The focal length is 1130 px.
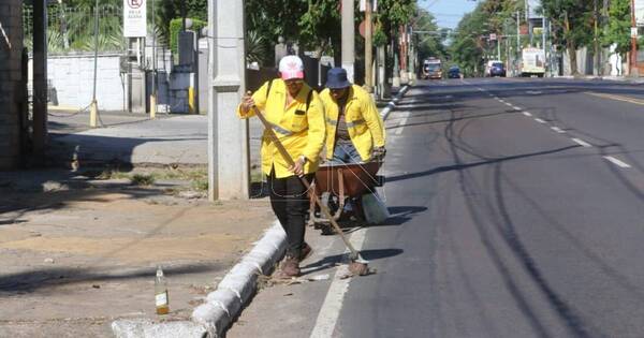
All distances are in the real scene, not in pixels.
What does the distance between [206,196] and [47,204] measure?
2.08 meters

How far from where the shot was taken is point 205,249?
35.0 ft

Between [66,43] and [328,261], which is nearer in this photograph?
[328,261]

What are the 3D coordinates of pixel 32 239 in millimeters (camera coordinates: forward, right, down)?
(11094, -2830, 693)

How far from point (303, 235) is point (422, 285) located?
115 centimetres

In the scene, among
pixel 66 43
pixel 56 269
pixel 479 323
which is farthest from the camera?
pixel 66 43

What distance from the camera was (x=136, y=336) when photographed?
6871mm

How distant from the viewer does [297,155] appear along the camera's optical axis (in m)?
9.40

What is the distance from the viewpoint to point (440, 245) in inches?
428

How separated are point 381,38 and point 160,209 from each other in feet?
91.0

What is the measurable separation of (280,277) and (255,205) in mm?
4393

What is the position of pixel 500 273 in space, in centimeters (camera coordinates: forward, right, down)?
(934, 147, 86)

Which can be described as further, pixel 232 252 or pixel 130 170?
pixel 130 170

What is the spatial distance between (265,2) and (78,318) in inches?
1068

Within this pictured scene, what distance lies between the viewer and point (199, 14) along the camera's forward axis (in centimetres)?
5150

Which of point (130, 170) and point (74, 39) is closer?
point (130, 170)

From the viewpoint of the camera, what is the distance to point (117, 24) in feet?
141

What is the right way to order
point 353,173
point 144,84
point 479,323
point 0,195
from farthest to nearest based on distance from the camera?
point 144,84 → point 0,195 → point 353,173 → point 479,323

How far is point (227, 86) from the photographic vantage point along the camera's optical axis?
1416 cm

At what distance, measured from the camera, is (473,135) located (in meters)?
24.8

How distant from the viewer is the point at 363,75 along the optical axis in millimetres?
43375

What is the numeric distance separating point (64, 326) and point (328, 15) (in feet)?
92.6

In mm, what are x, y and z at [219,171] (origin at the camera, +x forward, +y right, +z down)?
(14312, -1294, 27)
